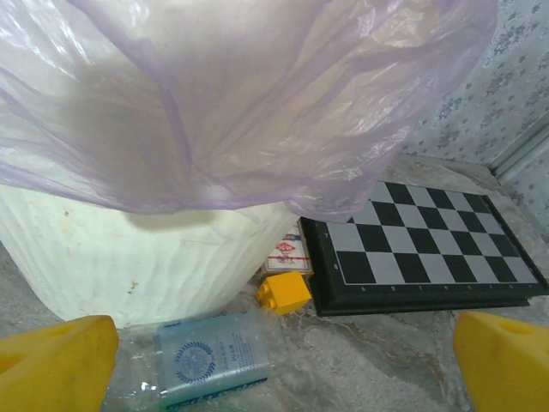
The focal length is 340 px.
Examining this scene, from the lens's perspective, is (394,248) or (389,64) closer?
(389,64)

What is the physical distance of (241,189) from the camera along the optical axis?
0.398 ft

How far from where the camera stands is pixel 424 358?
0.373 m

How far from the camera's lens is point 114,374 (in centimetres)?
22.4

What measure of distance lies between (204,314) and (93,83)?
233 millimetres

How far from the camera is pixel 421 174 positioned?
2.021 ft

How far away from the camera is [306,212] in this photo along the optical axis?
0.500 ft

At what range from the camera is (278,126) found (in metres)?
0.099

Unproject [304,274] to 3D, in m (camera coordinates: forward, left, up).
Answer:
(0.367, -0.028, -0.074)

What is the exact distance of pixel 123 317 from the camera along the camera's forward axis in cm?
23.1

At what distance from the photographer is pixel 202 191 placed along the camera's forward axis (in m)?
0.115

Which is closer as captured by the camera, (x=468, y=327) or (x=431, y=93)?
(x=468, y=327)

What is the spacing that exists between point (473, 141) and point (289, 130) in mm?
730

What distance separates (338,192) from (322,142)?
3.8 cm

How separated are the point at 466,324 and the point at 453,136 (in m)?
0.681

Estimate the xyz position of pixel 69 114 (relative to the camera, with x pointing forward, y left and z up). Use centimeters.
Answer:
(7.8, 4.9, 2.1)

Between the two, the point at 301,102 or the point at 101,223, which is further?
the point at 101,223

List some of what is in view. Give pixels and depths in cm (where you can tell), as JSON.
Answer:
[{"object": "squashed clear bottle", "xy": [210, 365]}, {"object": "red-and-white box", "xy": [283, 253], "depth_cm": 37.3}, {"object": "small yellow cube", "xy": [283, 293], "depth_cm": 32.7}, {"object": "glossy black-framed chessboard", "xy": [419, 258], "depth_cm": 41.1}]
